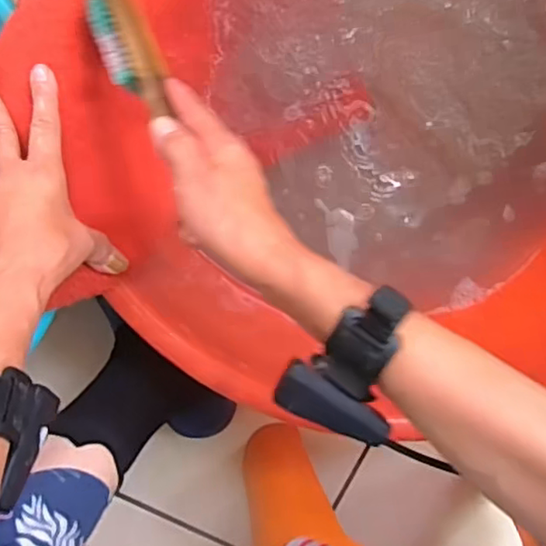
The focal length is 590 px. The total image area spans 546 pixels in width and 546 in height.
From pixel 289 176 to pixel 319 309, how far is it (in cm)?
31.2

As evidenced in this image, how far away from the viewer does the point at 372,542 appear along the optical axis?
804 millimetres

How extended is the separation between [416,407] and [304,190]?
0.34 m

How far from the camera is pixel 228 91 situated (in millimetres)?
599

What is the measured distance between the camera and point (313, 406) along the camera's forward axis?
377mm

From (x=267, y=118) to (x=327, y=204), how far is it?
11.5 cm

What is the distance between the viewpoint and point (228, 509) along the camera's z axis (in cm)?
77.4

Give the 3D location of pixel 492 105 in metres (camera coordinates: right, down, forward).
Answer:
(0.242, -0.190, 0.631)

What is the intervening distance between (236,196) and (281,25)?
0.32 m

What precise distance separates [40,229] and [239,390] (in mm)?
218

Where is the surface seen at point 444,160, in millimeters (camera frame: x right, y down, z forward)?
(190, -130, 640)

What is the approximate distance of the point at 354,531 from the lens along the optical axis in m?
0.81

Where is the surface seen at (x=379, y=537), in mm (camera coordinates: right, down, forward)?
(134, 319, 805)

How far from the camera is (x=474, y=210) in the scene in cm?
65.9

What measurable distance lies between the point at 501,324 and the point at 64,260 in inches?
18.22

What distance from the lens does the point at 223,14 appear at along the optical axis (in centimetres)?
58.0

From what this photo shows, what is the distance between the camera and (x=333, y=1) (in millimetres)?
596

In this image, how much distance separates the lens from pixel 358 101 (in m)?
0.62
